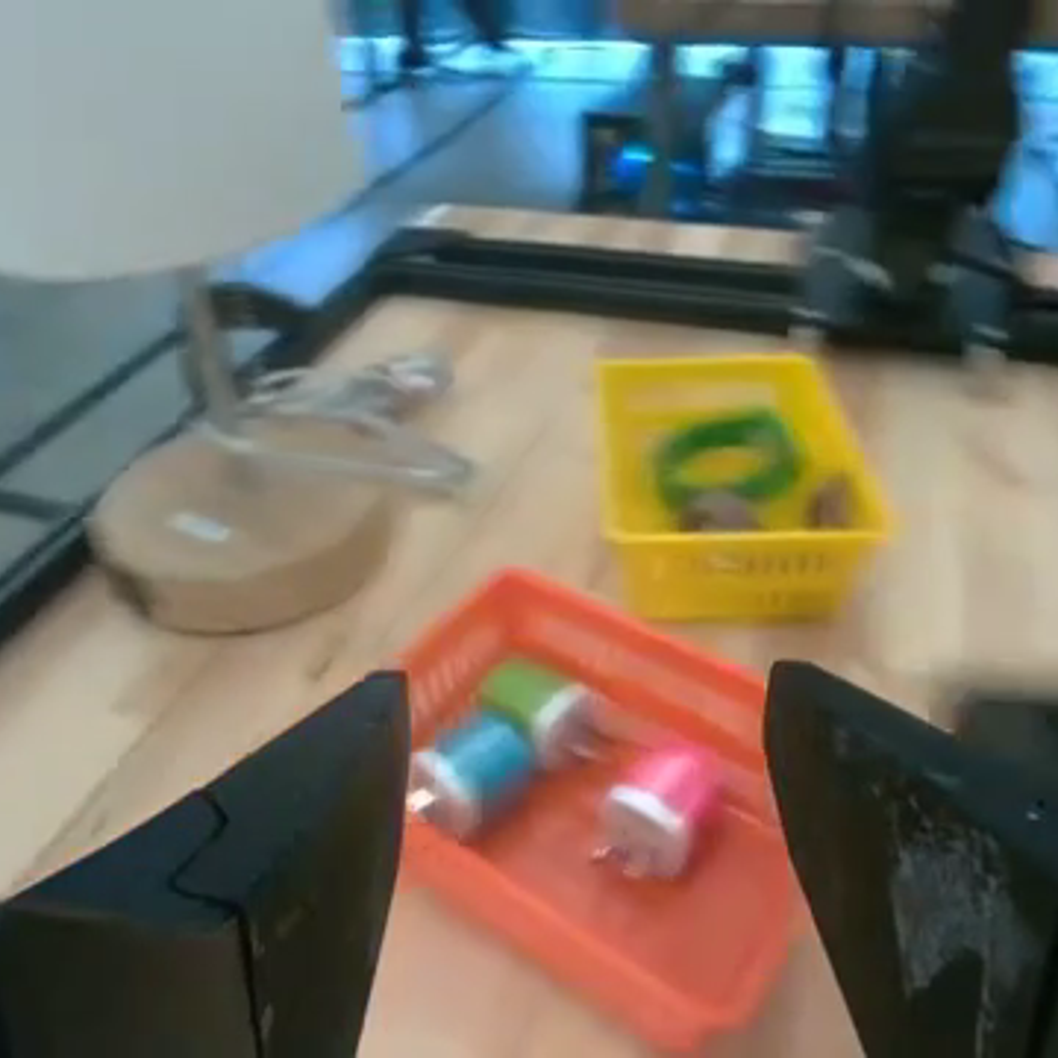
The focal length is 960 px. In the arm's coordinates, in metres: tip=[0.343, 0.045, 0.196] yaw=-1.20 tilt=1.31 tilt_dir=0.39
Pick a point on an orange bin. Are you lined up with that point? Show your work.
Orange bin: at (745, 927)
Going straight down, the gripper lands: below the picture
Error right in the picture ≈ 0.053 m
Error up in the picture ≈ 0.100 m
Picture right, in the arm's axes = (cos(yaw), sin(yaw)) = (cos(-1.20), sin(-1.20)) = (0.362, -0.932)
Picture up, in the arm's axes = (-sin(yaw), cos(yaw)) = (0.932, 0.362)
Move = error right × picture right + error up × picture up = 0.053 × (0.362, -0.932) + 0.100 × (0.932, 0.362) = (0.112, -0.013) m
New position = tip + move = (0.343, 0.045) + (0.112, -0.013) = (0.455, 0.032) m
Length of the move = √(0.112² + (-0.013)²) = 0.113 m
Lined up (within 0.02 m)? 0.113 ≥ 0.02, so no
